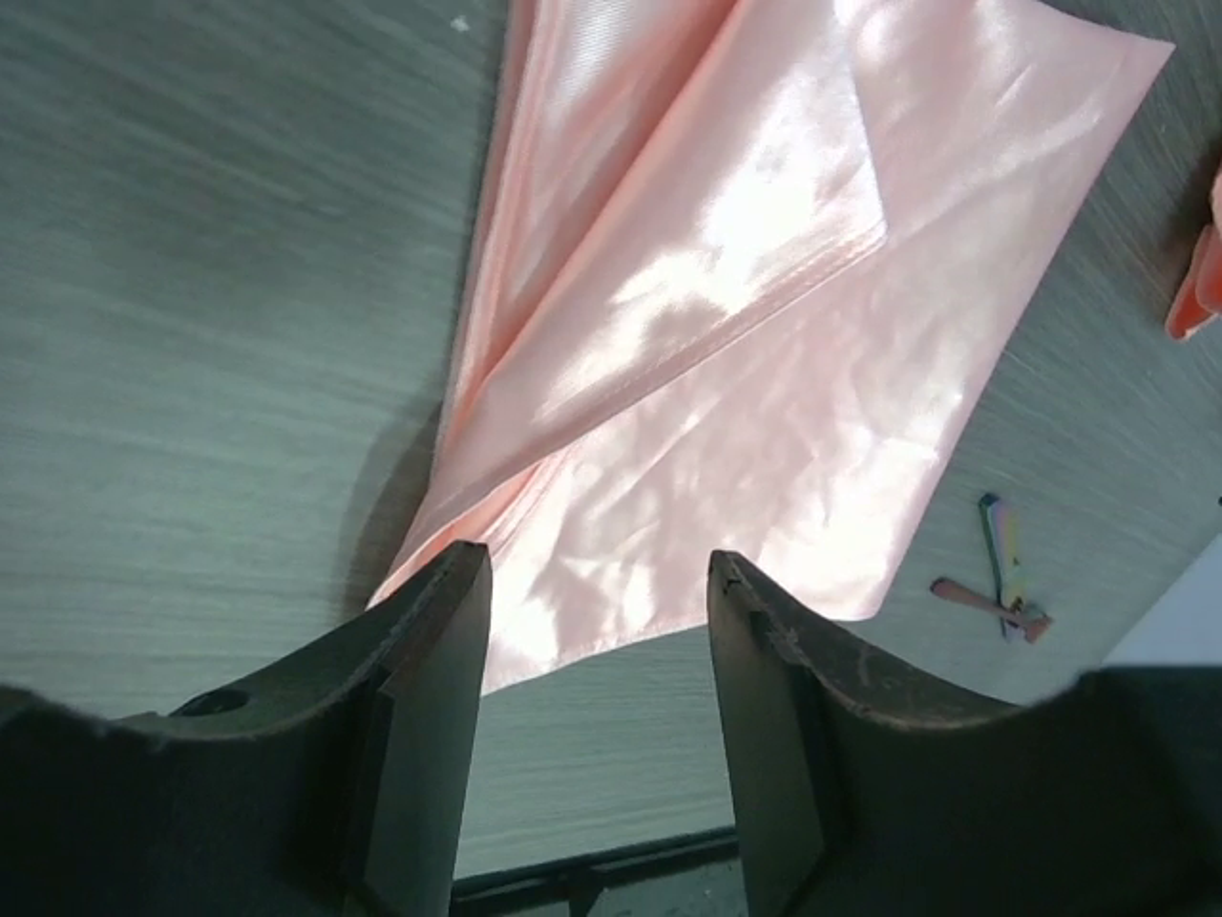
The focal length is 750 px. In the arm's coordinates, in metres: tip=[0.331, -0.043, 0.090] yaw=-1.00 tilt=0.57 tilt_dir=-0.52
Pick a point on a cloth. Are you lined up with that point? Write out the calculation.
Cloth: pixel (655, 377)
Where the gripper would land: (458, 385)
Gap right in the picture ~ 0.058 m
Gap up in the picture ~ -0.010 m
Picture right, in the arm's axes = (cos(yaw), sin(yaw)) = (cos(-1.00), sin(-1.00)) = (0.540, -0.841)
Picture up, in the arm's axes = (-sin(yaw), cos(yaw)) = (0.841, 0.540)
Move = gap right * picture right + gap up * picture up = 0.058 * (0.540, -0.841) + (-0.010) * (0.841, 0.540) = (0.023, -0.054) m
Goal = tip + move = (0.331, -0.043) + (0.023, -0.054) = (0.354, -0.097) m
Length of the move = sqrt(0.023**2 + (-0.054)**2) = 0.059 m
Lined up (within 0.02 m)? 0.059 >= 0.02, so no
